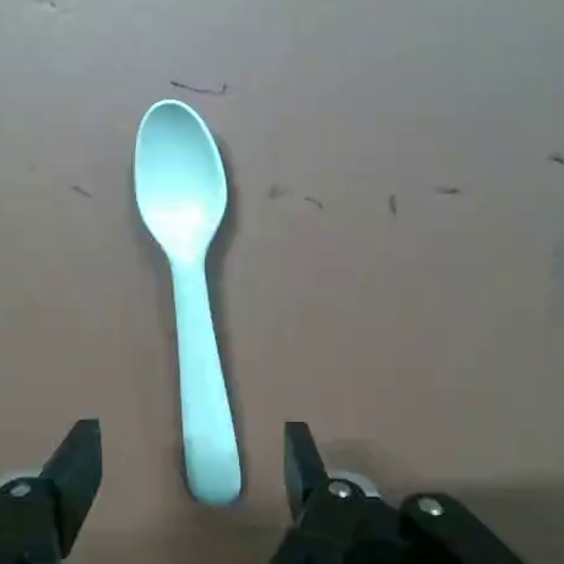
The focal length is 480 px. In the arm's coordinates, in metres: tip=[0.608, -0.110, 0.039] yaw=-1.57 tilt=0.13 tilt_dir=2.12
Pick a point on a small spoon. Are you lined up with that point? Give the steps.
Small spoon: pixel (186, 283)
Going straight down, the gripper lands at: (205, 407)
Error right in the picture ≈ -0.005 m
Error up in the picture ≈ 0.047 m
Picture right, in the arm's axes = (cos(yaw), sin(yaw)) = (cos(-1.57), sin(-1.57)) = (0.001, -1.000)
Picture up, in the arm's axes = (-sin(yaw), cos(yaw)) = (1.000, 0.001)
Move = error right × picture right + error up × picture up = -0.005 × (0.001, -1.000) + 0.047 × (1.000, 0.001) = (0.047, 0.005) m
Target = tip + move = (0.608, -0.110) + (0.047, 0.005) = (0.655, -0.105) m
Distance to move = √(0.047² + 0.005²) = 0.047 m
Lined up (within 0.02 m)? 0.047 ≥ 0.02, so no
